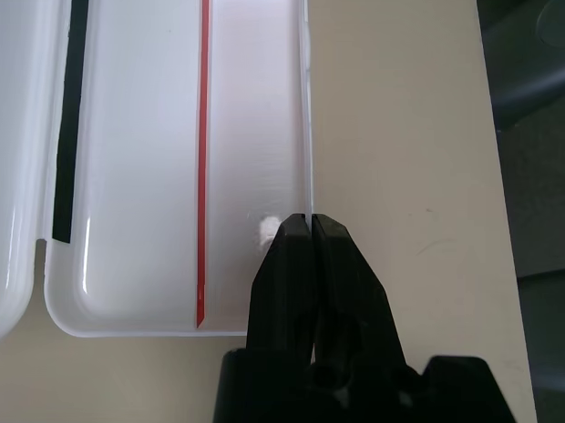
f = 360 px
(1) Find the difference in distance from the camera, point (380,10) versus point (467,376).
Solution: 10.1 cm
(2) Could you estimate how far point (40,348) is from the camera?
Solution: 15.1 cm
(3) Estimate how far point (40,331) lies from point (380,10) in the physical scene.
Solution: 20.9 cm
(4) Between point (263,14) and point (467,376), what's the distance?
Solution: 16.2 cm
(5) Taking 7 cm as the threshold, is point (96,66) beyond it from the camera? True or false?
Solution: true
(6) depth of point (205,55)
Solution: 14.7 cm
